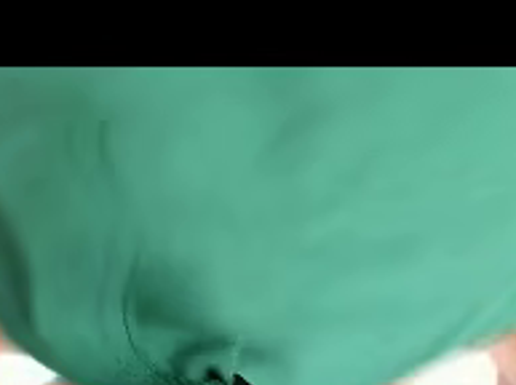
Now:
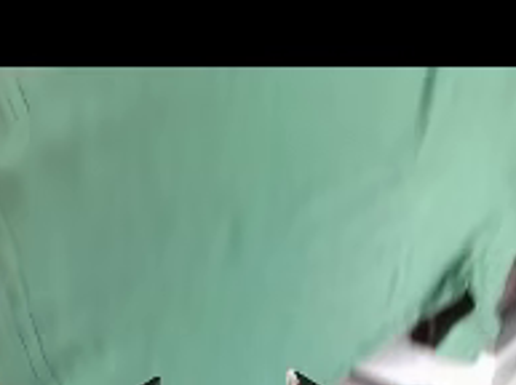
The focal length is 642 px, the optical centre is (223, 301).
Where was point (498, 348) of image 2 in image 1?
out of view
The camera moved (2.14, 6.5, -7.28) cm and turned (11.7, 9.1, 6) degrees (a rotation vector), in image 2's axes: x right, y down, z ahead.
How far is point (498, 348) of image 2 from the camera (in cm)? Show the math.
Match in image 1: out of view, so can't triangulate
Estimated depth ≈ 79.0 cm
